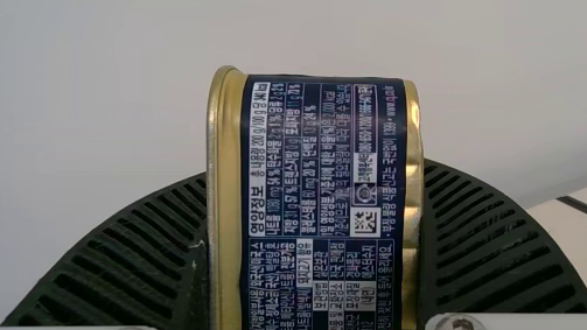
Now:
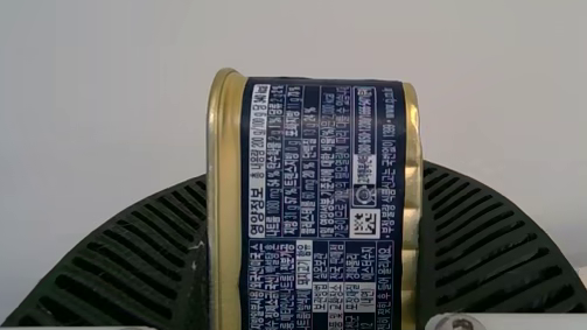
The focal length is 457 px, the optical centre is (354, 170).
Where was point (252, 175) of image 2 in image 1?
moved
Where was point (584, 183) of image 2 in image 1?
[482, 126]
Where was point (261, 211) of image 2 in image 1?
moved
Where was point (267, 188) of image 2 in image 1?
moved
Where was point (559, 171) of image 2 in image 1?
[455, 119]
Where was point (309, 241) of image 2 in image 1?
moved
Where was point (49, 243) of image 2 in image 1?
out of view
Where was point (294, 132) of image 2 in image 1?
moved
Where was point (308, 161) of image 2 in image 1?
moved
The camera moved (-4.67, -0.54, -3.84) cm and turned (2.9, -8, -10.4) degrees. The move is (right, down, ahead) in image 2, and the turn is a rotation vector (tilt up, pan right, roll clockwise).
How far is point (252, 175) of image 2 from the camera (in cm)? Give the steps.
Same point in image 1: it moved, so can't triangulate
Depth: about 9.7 cm
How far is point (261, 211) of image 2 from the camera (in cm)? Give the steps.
Same point in image 1: it moved, so can't triangulate
Depth: about 9.8 cm
